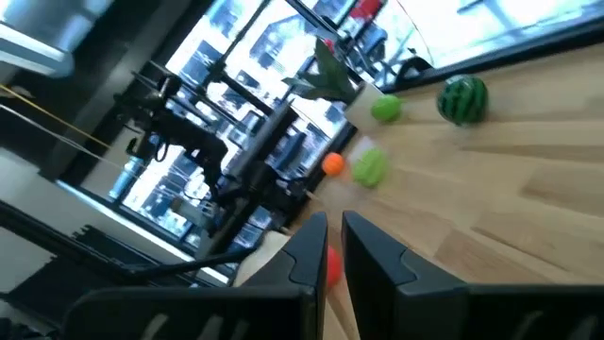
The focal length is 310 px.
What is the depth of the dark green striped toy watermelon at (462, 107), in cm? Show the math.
Real size ≈ 6.4 cm
Opposite edges: (462, 76), (462, 125)
Size in the image = 125 - 76 = 49 px
Depth = focal length × real size / size in the image = 310 × 6.4 / 49 = 40.5 cm
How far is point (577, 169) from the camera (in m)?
0.257
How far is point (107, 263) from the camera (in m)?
0.707
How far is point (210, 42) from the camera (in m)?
3.344
